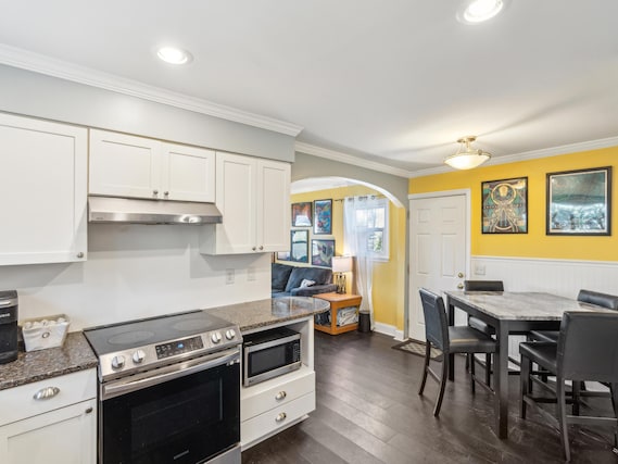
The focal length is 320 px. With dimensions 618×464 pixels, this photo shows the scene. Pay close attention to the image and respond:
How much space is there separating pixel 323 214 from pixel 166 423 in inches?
183

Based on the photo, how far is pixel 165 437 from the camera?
1.77 meters

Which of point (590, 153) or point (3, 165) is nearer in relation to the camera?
point (3, 165)

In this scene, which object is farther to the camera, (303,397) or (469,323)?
(469,323)

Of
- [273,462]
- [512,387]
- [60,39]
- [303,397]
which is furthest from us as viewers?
[512,387]

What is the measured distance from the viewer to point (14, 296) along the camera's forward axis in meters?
1.65

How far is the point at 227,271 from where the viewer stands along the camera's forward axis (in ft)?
9.08

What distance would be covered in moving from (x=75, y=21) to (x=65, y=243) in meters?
1.16

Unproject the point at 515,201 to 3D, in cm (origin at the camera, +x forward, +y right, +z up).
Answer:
(377, 245, 36)

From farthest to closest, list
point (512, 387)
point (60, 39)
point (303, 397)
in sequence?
1. point (512, 387)
2. point (303, 397)
3. point (60, 39)

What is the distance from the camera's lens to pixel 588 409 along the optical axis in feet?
9.20

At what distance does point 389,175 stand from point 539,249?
6.56ft

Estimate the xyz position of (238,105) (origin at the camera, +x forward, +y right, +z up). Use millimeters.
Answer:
(2435, -533, 955)

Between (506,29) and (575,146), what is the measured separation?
2613 mm

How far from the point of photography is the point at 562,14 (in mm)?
1398

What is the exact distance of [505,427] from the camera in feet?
7.88

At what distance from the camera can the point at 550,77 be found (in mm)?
1938

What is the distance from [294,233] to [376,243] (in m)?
1.98

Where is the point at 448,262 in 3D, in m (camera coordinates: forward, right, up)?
(4.34, 1.89, -0.41)

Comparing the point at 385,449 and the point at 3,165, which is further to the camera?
the point at 385,449

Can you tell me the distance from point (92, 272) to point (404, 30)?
2339 millimetres

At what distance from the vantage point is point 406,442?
2339 mm

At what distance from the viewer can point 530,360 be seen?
103 inches
